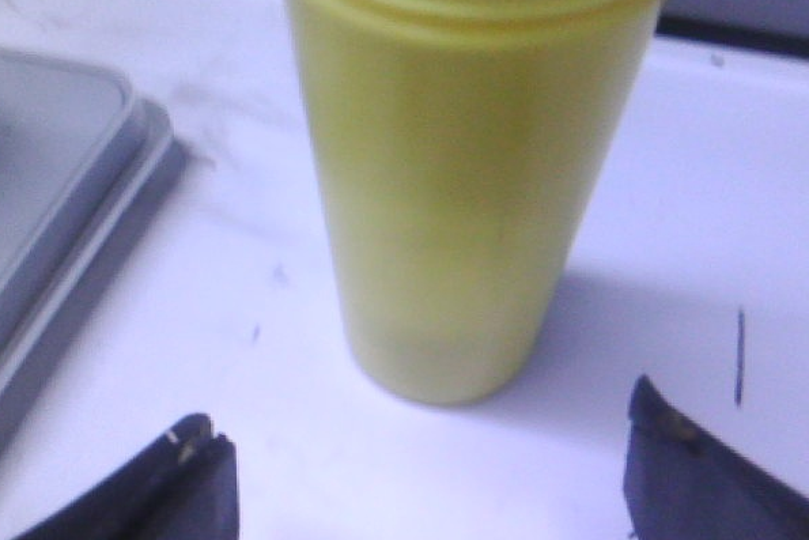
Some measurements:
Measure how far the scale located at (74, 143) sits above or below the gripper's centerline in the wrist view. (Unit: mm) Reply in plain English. 33 millimetres up in the wrist view.
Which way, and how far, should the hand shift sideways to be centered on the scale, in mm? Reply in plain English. 116 millimetres left or so.
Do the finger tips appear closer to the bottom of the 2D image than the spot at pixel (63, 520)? No.
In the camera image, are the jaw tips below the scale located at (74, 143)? Yes.
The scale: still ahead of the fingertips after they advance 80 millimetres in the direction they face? Yes
